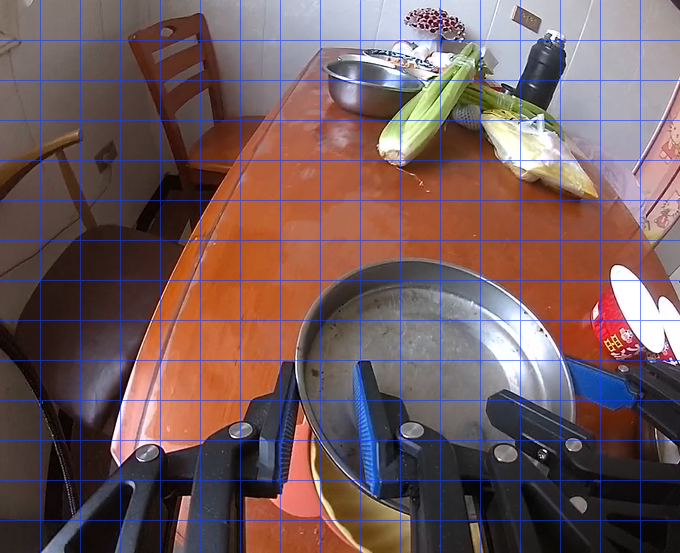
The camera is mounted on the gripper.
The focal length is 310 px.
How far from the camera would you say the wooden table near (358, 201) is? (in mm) 297 millimetres
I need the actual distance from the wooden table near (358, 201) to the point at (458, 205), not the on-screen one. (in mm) 116 millimetres
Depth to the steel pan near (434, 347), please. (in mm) 148 millimetres
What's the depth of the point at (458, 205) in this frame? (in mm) 323 millimetres
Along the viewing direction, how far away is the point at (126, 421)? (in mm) 143 millimetres
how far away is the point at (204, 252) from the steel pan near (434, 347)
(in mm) 186 millimetres
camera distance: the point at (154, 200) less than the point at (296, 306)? No
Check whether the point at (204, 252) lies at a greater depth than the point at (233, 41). No
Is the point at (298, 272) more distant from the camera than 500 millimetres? No
